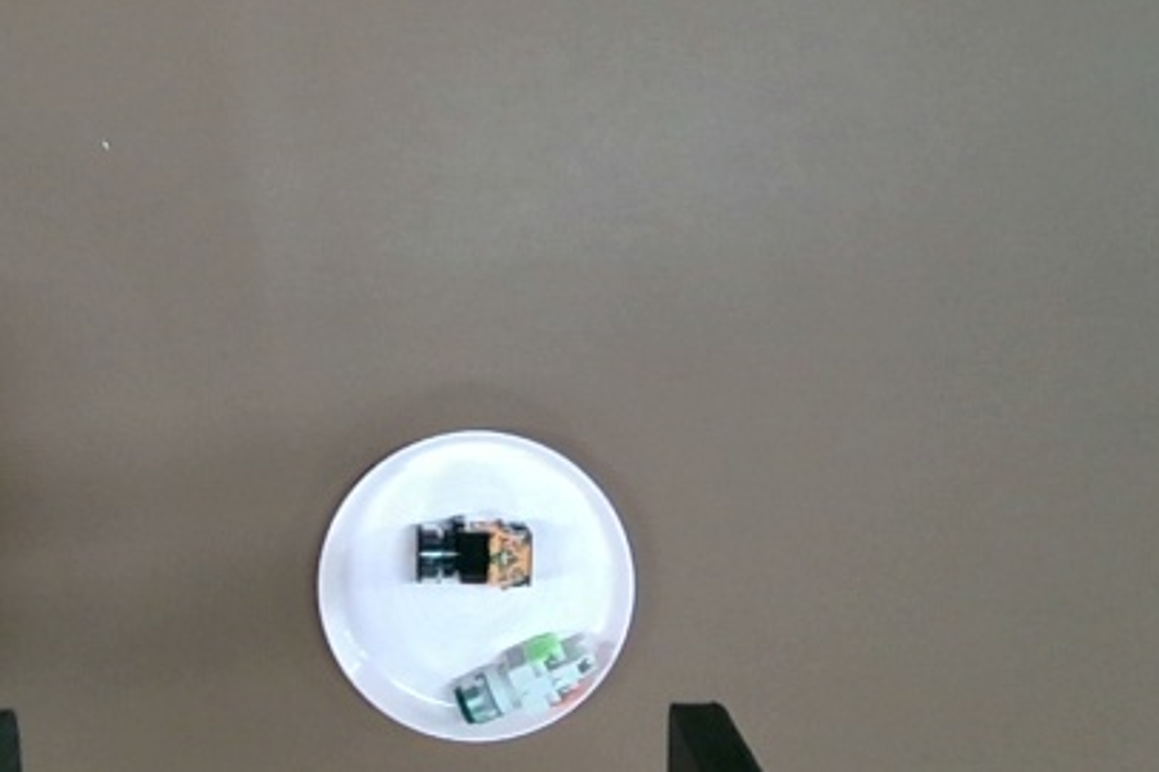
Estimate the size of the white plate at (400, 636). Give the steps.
True size ≈ 18.5 cm
Edge pixels: (320, 585), (633, 585)
Size in the image = 633 - 320 = 313 px
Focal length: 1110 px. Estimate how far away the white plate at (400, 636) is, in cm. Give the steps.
Depth = focal length * true size / size in the image = 1110 * 18.5 / 313 = 65.6 cm
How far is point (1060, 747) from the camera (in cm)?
66.1
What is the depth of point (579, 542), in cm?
65.6
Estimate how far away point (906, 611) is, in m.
0.66
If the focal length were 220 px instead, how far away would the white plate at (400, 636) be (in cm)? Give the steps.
Depth = focal length * true size / size in the image = 220 * 18.5 / 313 = 13.0 cm
